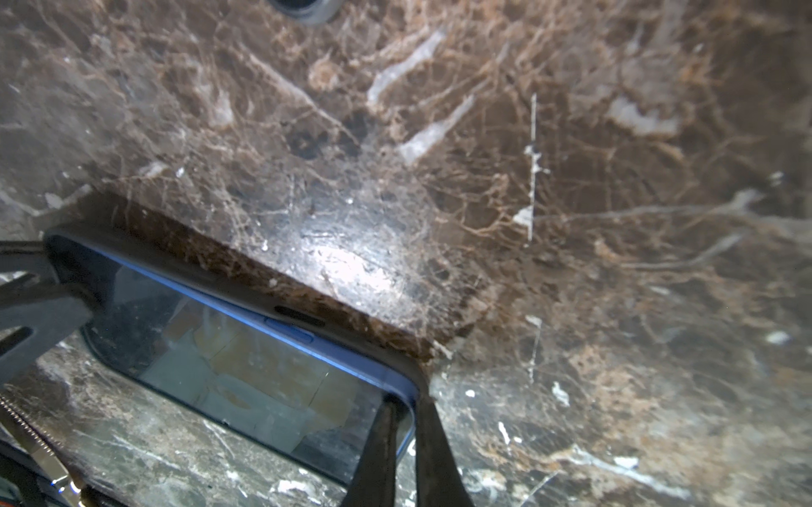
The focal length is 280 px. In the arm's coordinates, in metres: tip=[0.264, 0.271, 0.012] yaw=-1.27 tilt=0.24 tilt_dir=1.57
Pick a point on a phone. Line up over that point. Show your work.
Phone: at (238, 356)
Going straight down, the gripper lands at: (411, 377)
Gap right in the image ≈ -0.071 m
Gap up in the image ≈ 0.001 m
Image right, in the arm's axes = (cos(yaw), sin(yaw)) = (cos(-1.27), sin(-1.27)) = (0.296, -0.955)
Image up, in the arm's axes = (-sin(yaw), cos(yaw)) = (0.955, 0.296)
Move = gap right × image right + gap up × image up = -0.071 × (0.296, -0.955) + 0.001 × (0.955, 0.296) = (-0.020, 0.068) m
New position = tip + move = (0.264, 0.271) + (-0.020, 0.068) = (0.244, 0.339) m
Length of the move = √((-0.020)² + 0.068²) = 0.071 m
Lined up before the move (within 0.02 m)? 0.071 ≥ 0.02, so no
